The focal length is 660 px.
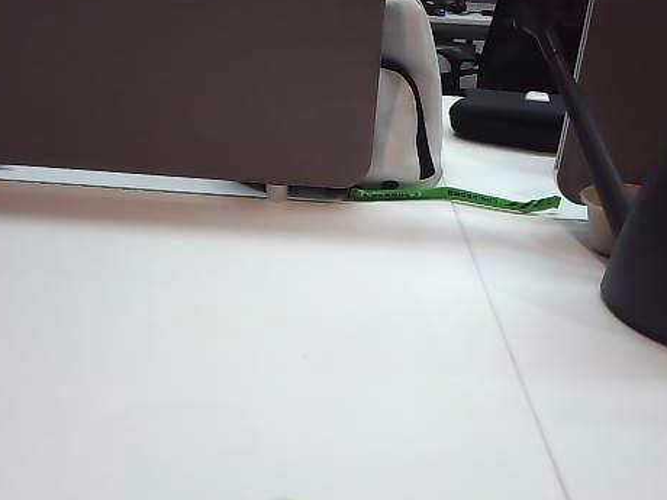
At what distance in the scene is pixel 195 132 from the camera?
702 mm

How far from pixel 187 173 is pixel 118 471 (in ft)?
1.418

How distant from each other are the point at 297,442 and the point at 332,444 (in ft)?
0.064

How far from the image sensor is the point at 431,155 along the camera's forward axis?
0.790 metres

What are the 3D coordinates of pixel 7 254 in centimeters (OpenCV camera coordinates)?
(-27.8, 0.4, 57.0)

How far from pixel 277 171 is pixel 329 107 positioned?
0.298 feet

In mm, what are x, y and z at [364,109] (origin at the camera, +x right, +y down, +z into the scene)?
(32, -146, 686)

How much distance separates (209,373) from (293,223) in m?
0.276

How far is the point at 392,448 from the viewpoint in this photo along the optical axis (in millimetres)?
369

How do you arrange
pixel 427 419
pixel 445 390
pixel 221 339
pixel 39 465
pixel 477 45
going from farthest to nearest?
1. pixel 477 45
2. pixel 221 339
3. pixel 445 390
4. pixel 427 419
5. pixel 39 465

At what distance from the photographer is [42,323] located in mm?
470

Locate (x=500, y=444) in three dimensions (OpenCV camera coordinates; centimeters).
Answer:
(9.6, 11.2, 37.8)

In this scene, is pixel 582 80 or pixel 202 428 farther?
pixel 582 80

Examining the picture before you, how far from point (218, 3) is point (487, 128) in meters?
0.538

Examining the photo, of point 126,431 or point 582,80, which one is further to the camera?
point 582,80

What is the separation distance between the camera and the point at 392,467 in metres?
0.355

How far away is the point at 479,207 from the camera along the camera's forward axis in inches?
29.84

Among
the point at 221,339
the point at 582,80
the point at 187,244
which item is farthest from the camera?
the point at 582,80

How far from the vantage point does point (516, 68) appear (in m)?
3.085

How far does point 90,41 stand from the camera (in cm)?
66.3

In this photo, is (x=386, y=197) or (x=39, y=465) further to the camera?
(x=386, y=197)

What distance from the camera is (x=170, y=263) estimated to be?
1.880ft

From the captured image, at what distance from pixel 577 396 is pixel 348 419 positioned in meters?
0.154
